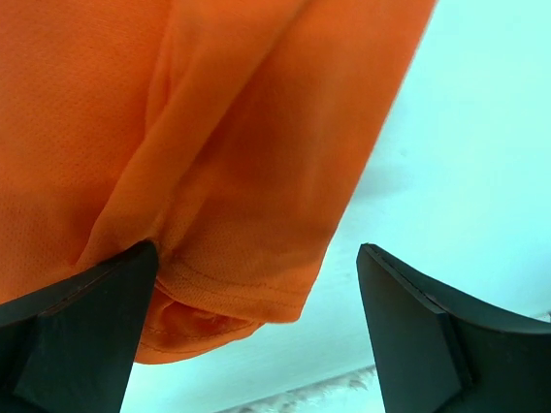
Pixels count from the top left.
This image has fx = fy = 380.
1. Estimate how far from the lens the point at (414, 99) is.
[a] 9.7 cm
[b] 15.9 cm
[b]
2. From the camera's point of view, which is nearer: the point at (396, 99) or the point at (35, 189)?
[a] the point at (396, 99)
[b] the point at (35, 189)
[b]
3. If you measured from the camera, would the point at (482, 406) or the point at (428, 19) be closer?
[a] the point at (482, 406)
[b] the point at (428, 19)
[a]
